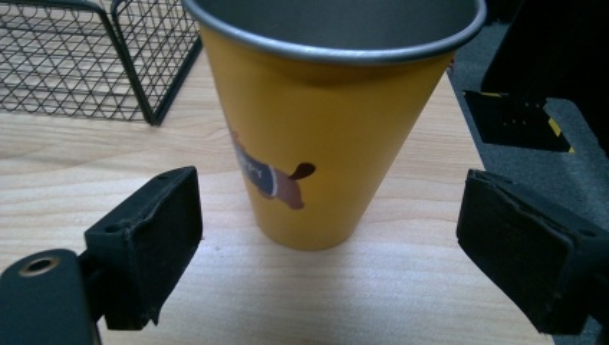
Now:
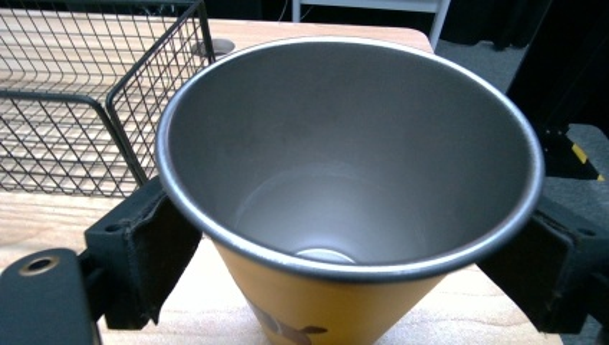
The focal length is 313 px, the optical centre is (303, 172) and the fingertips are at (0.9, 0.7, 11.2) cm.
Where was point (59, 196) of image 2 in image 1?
[60, 117]
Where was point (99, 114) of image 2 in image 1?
[104, 23]
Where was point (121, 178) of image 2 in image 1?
[123, 98]
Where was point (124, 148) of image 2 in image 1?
[126, 63]
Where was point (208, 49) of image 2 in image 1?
out of view
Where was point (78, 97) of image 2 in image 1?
[82, 2]
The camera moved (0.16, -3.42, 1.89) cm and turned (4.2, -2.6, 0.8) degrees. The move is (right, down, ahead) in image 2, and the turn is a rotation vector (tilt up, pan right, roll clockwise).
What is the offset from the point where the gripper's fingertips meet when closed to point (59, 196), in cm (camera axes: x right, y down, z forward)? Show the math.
In image 1: (60, 117)
Lens distortion: small
With the camera's turn undone = (60, 117) rotated by (-4.2, 2.6, -0.8) degrees = (84, 145)
Disparity in y = 145 - 196 = -51 px
Pixels from centre = 145 - 172 = -27 px
Depth = (focal length * move down - pixels from centre * move ahead) / disparity = (313 * (-3.42) - (-27) * 1.89) / (-51) = (-1070.46 - (-51.03)) / (-51) = -1019.43 / (-51) = 20.0 cm
Right of the camera: about -15.8 cm
Down from the camera: about 1.5 cm
From the fingertips = (right, down, depth) - fingertips = (-15.8, 1.5, 20.0) - (0.9, 0.7, 11.2) = (-16.7, 0.8, 8.8) cm
Would closing now pinch that exact spot? no
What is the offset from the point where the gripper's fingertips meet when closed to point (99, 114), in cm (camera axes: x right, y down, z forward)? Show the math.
In image 1: (104, 23)
Lens distortion: small
With the camera's turn undone = (104, 23) rotated by (-4.2, 2.6, -0.8) degrees = (127, 56)
Disparity in y = 56 - 114 = -58 px
Pixels from centre = 56 - 172 = -116 px
Depth = (focal length * move down - pixels from centre * move ahead) / disparity = (313 * (-3.42) - (-116) * 1.89) / (-58) = (-1070.46 - (-219.24)) / (-58) = -851.22 / (-58) = 14.7 cm
Right of the camera = (x - centre x) * depth / focal length = (99 - 303) * 14.7 / 313 = -9.6 cm
Down from the camera = (y - centre y) * depth / focal length = (114 - 172) * 14.7 / 313 = -2.7 cm
From the fingertips = (right, down, depth) - fingertips = (-9.6, -2.7, 14.7) - (0.9, 0.7, 11.2) = (-10.5, -3.4, 3.5) cm
Would closing now pinch that exact spot? no
